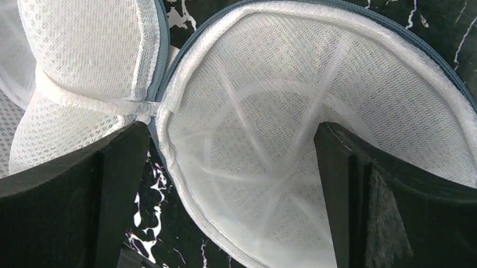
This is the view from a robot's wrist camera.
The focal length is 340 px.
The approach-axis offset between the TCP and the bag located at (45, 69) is 1.8 cm.
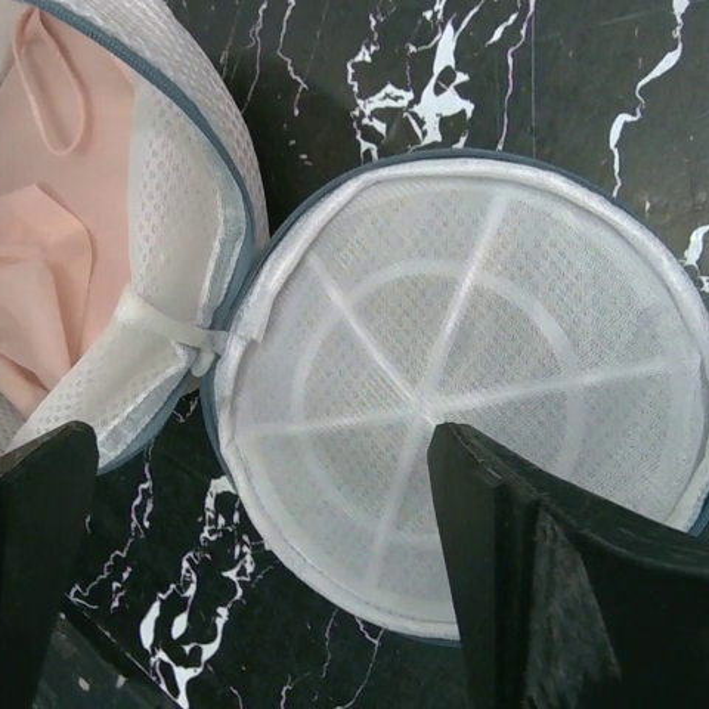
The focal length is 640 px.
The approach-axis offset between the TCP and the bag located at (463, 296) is 5.6 cm.
